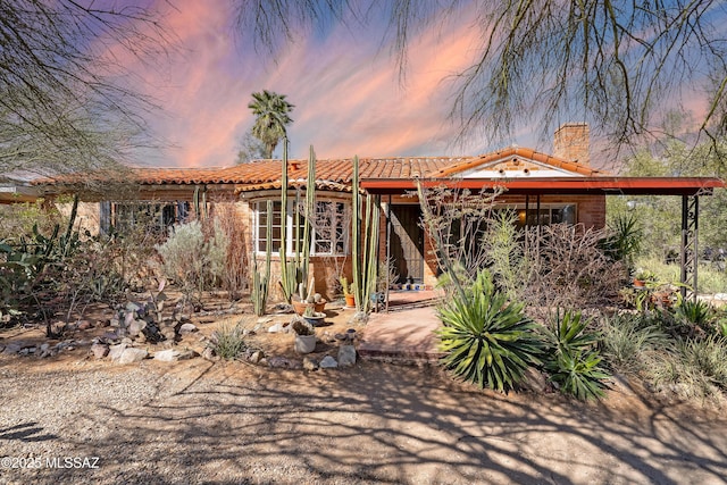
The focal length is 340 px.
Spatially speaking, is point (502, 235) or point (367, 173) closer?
point (502, 235)

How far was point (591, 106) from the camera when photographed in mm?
3074

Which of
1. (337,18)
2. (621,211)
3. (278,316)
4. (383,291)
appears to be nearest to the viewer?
(337,18)

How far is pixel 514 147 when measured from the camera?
315 centimetres

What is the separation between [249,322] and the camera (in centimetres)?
743

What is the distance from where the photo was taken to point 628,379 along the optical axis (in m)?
4.78

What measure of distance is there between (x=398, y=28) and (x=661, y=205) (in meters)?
21.2

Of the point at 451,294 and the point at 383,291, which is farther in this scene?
the point at 383,291

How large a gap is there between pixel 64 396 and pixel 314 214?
6058mm

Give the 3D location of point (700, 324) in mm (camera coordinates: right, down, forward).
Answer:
(5840, 1418, 5918)

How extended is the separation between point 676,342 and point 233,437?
6472mm

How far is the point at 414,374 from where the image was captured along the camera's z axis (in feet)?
16.7

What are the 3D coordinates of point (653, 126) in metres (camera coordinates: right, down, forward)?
(2.58, -1.03, 3.04)

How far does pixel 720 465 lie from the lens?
3.26m

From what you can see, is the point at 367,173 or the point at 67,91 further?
the point at 367,173

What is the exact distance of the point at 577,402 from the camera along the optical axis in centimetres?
435

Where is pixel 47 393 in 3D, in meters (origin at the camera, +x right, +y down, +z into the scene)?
(-3.73, 1.78, 4.02)

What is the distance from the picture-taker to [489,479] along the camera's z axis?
2879 millimetres

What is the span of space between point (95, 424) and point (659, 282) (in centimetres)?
1151

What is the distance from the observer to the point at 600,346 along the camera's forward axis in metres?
5.40

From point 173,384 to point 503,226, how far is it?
21.6 feet

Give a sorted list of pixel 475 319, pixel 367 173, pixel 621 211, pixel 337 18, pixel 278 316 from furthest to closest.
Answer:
pixel 621 211, pixel 367 173, pixel 278 316, pixel 475 319, pixel 337 18

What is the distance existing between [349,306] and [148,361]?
194 inches
